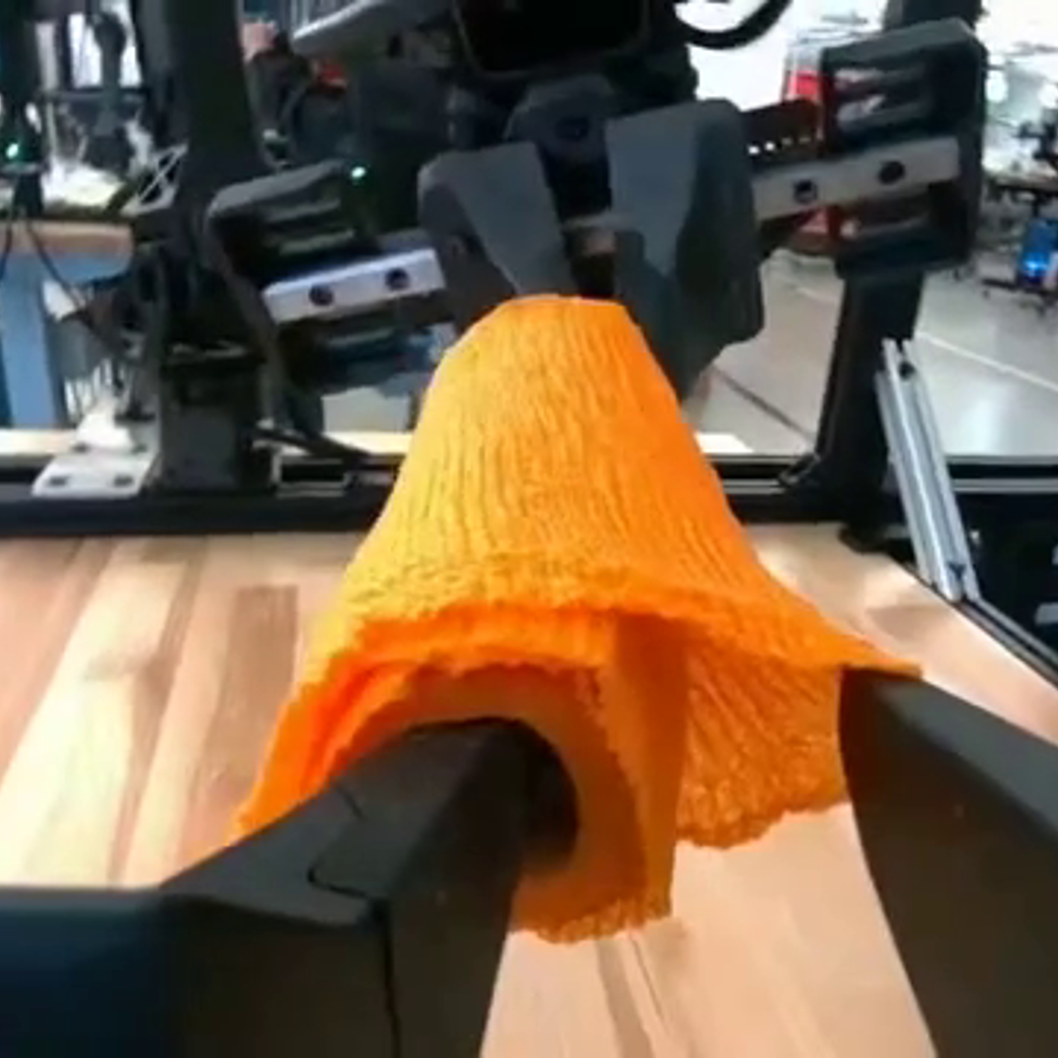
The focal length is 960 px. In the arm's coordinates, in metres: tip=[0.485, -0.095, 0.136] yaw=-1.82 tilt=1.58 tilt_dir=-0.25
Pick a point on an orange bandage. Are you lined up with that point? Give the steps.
Orange bandage: pixel (583, 574)
Where the gripper would land if it went straight down: (675, 702)
Offset right in the picture ≈ -0.012 m
Offset up in the picture ≈ -0.007 m (as if seen from straight overhead; perspective puts the point's pixel above the landing spot)
Picture right, in the arm's axes = (cos(yaw), sin(yaw)) = (cos(-1.82), sin(-1.82)) = (-0.247, -0.969)
Picture up, in the arm's axes = (-sin(yaw), cos(yaw)) = (0.969, -0.247)
Move = offset right × picture right + offset up × picture up = -0.012 × (-0.247, -0.969) + (-0.007) × (0.969, -0.247) = (-0.004, 0.013) m
New position = tip + move = (0.485, -0.095) + (-0.004, 0.013) = (0.481, -0.082) m
Distance to move = √((-0.004)² + 0.013²) = 0.014 m
Lined up (within 0.02 m)? 0.014 < 0.02, so yes
